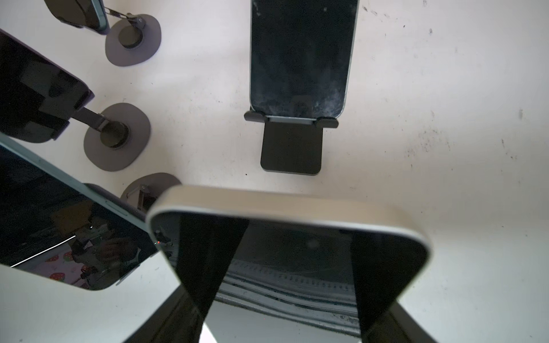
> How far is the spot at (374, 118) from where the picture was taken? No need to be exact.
Around 237 millimeters
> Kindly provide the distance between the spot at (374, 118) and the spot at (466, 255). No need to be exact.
Around 166 millimeters
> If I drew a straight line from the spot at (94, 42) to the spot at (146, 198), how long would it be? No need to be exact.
Around 248 millimeters
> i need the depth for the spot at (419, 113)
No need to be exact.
Around 235 millimeters
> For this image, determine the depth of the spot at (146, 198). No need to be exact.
Around 217 millimeters
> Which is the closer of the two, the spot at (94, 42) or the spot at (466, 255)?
The spot at (466, 255)
